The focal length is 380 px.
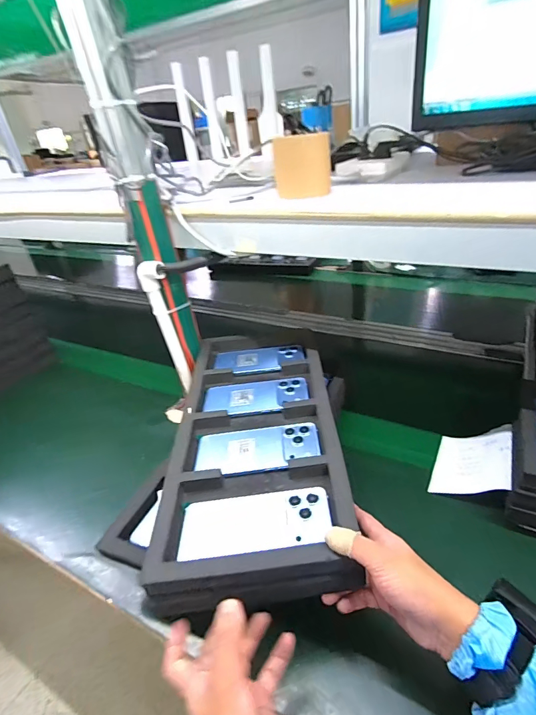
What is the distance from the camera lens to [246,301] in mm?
2364

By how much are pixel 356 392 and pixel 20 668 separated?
1.211 m

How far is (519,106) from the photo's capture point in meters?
0.545

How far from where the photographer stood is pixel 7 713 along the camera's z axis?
971 mm

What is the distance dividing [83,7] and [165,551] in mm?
621

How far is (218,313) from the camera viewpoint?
130.5cm

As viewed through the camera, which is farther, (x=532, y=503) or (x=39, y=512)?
(x=39, y=512)

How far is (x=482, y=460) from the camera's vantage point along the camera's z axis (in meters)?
0.544

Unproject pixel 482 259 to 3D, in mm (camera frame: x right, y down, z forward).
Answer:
(260, -117, 442)

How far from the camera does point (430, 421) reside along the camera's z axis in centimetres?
91.2

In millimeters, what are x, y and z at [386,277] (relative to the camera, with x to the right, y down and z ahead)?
(416, -273, 1291)

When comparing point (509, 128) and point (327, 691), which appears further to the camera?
point (509, 128)

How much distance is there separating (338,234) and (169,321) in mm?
314

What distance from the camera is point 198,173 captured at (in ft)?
2.604

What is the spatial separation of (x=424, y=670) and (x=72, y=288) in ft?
7.340

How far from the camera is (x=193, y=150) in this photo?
785mm

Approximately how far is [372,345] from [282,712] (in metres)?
0.802

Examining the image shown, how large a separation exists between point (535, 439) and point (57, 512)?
1.095m

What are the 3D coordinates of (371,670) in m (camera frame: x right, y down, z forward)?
(0.114, 0.342, 0.384)

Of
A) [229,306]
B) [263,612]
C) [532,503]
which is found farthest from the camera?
[229,306]

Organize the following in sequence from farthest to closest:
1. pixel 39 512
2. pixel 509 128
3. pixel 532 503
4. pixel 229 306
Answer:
pixel 229 306, pixel 39 512, pixel 509 128, pixel 532 503

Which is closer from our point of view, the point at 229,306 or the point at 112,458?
the point at 112,458

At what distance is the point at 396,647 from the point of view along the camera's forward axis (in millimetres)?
387
